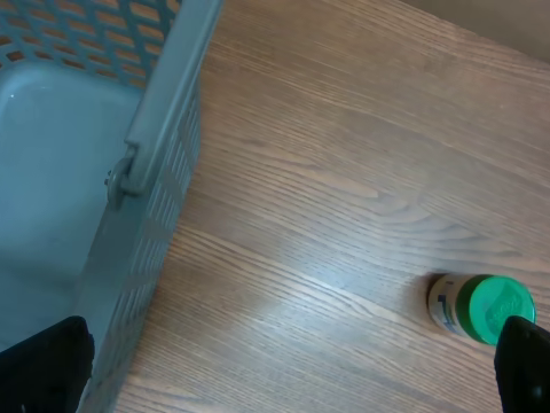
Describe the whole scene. A blue-grey plastic basket with perforated sides stands on the left of a brown wood-grain surface, and it looks empty. On the right is a small container with a bright green lid. Dark gripper fingertips show at the lower left and lower right edges.
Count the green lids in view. One green lid
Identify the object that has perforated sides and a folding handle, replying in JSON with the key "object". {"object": "basket"}
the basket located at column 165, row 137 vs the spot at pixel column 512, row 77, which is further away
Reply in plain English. Checking the basket located at column 165, row 137 against the spot at pixel column 512, row 77, the farther from the camera turns out to be the spot at pixel column 512, row 77.
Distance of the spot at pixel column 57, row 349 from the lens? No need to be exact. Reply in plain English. In camera coordinates, the spot at pixel column 57, row 349 has a depth of 0.08 m.
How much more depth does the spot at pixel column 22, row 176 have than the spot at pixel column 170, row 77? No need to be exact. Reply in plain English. The spot at pixel column 22, row 176 is more remote from the camera than the spot at pixel column 170, row 77 by 0.25 m.
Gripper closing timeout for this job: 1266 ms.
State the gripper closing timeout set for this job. 1266 ms
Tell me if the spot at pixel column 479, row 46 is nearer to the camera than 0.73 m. yep
